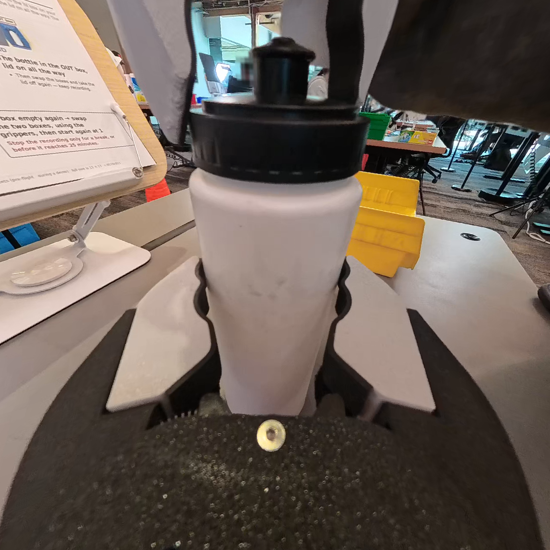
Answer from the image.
The distance between the lens and the point at (239,118) is 2.4 in.
In this image, the depth of the point at (456,27) is roughly 5.6 in.
As for the point at (27,136) and the point at (394,270), the farther away is the point at (394,270).
The Euclidean distance from the point at (27,136) to the point at (29,65) measures 3.0 in.
The direct distance between the point at (239,118) and the point at (394,270) works out to 13.3 in.
In this image, the depth of the point at (151,284) is roughly 12.4 in.
Measured point to point, the point at (19,39) and the point at (456,27) are 14.7 in apart.
